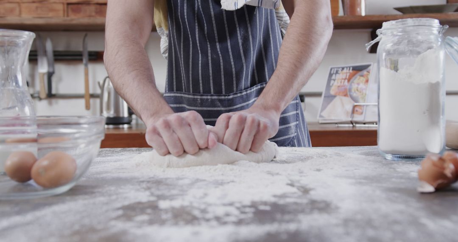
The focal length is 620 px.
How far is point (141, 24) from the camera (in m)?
1.591
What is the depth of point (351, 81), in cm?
233.1
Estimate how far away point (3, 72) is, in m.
1.236
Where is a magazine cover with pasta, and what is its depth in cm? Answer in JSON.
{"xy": [348, 95], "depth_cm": 232.4}
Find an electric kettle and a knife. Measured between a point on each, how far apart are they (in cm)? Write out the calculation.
Electric kettle: at (113, 105), depth ≈ 232.3 cm
Knife: at (86, 73), depth ≈ 240.2 cm
Offset in the image plane ≈ 17.4 cm
Depth offset = 240.2 − 232.3 = 7.9 cm
Total distance = √(offset in the image plane² + depth offset²) = √(17.4² + 7.9²) = 19.1 cm
